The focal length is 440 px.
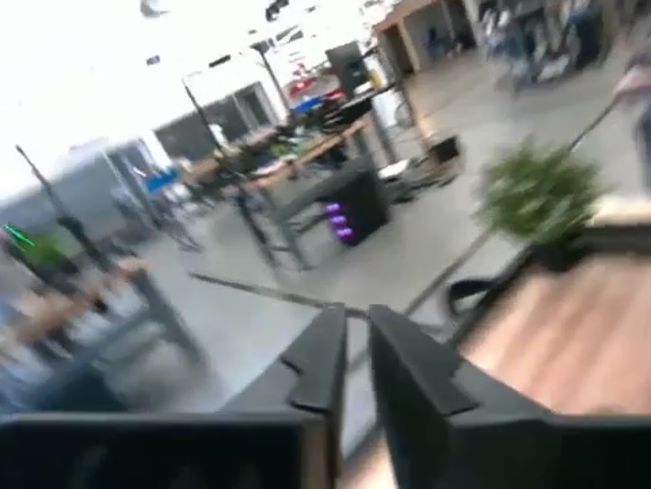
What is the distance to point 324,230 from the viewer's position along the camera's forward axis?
4.143 metres

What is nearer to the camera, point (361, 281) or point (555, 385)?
point (555, 385)

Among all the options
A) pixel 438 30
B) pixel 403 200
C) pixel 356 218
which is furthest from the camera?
pixel 438 30

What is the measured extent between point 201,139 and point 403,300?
2.860 meters

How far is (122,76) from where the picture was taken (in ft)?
13.527

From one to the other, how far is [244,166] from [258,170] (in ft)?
0.415

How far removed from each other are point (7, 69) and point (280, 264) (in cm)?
283.3

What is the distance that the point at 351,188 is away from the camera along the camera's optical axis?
3.589 metres

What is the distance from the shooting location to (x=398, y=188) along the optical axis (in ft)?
13.528

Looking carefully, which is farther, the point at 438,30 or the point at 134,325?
the point at 438,30

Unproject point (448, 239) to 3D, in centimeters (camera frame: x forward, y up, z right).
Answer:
(307.1, 3.3, 85.8)

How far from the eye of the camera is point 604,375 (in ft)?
1.650

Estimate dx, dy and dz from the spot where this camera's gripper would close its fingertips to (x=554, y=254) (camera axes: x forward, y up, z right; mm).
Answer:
(570, 4, 346)

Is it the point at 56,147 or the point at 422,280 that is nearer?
the point at 422,280

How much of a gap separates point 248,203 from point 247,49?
1.634m

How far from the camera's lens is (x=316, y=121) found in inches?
151.92

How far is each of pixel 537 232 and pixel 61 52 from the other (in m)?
4.494

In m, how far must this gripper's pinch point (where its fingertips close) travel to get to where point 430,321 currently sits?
2.332

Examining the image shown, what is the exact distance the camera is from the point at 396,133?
15.613ft

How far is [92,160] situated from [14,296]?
1.842 m

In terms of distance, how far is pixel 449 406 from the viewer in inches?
2.47

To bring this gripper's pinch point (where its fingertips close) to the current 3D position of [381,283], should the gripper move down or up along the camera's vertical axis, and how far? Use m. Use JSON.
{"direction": "down", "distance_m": 0.239}

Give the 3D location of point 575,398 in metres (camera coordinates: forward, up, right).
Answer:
(0.491, -0.174, 0.283)

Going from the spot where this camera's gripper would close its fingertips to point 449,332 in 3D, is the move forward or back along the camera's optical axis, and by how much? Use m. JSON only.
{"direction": "forward", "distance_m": 0.569}

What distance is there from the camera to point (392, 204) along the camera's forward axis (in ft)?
13.346

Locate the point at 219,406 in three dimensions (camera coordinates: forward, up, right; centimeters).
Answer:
(243.9, -90.5, -59.4)

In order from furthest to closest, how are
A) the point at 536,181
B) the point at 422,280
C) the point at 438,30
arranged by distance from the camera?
the point at 438,30 → the point at 422,280 → the point at 536,181
